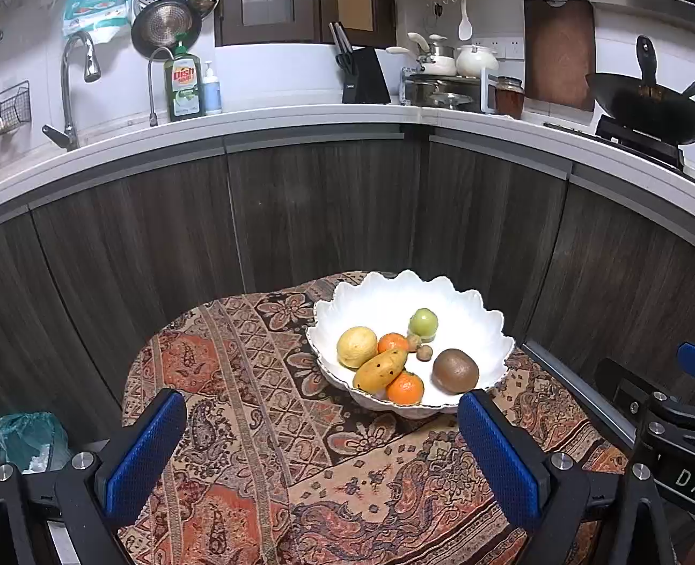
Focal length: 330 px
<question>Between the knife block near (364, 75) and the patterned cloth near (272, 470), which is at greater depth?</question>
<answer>the knife block</answer>
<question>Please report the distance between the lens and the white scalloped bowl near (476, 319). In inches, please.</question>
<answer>19.1 inches</answer>
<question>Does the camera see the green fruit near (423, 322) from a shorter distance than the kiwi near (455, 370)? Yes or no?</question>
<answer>no</answer>
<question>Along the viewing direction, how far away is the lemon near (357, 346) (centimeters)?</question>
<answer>42.4 centimeters</answer>
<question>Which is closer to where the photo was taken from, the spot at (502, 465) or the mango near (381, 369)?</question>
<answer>the spot at (502, 465)</answer>
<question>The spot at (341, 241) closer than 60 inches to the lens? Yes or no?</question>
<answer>yes</answer>
